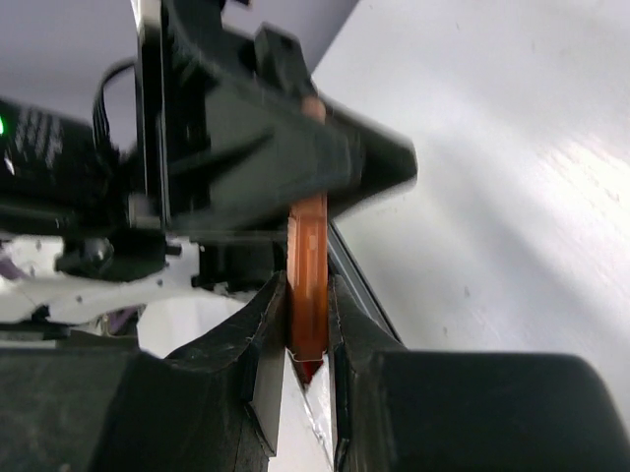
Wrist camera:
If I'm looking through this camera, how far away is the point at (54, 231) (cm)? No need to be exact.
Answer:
The point at (54, 231) is at a depth of 22 centimetres.
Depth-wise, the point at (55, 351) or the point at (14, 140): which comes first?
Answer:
Between the point at (55, 351) and the point at (14, 140), the lens is nearest to the point at (55, 351).
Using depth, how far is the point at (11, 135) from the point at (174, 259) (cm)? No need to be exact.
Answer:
The point at (11, 135) and the point at (174, 259) sit about 22 centimetres from each other.
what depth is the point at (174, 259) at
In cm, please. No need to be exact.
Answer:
The range from the camera to the point at (174, 259) is 39 centimetres.
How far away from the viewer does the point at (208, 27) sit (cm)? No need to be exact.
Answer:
The z-distance from the camera to the point at (208, 27) is 15 centimetres.
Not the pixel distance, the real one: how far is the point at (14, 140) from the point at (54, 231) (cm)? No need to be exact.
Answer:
As the crow flies, the point at (14, 140) to the point at (54, 231) is 6 centimetres.
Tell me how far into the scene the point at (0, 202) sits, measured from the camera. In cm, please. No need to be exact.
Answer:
From where the picture was taken, the point at (0, 202) is about 19 centimetres away.
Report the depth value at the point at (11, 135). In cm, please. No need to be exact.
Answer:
Seen from the camera, the point at (11, 135) lies at a depth of 18 centimetres.
